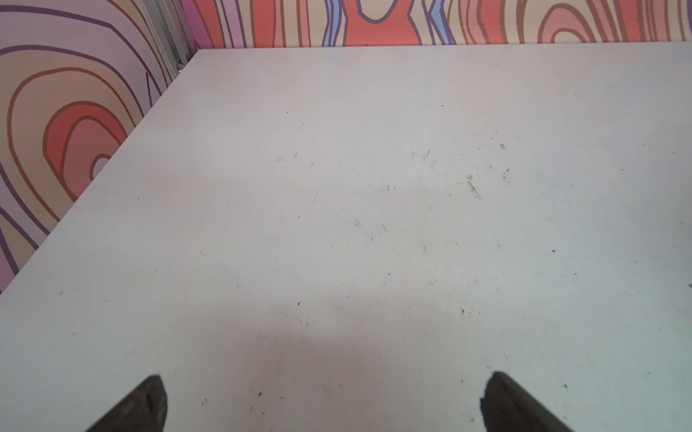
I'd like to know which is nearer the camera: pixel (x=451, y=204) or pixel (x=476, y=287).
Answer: Pixel (x=476, y=287)
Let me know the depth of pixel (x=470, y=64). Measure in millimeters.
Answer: 337 mm
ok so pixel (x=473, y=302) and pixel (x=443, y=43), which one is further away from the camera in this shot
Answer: Pixel (x=443, y=43)
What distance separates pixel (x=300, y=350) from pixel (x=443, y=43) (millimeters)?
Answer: 380 mm
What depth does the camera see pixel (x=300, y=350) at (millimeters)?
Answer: 170 mm
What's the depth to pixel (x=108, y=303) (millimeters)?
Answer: 190 mm
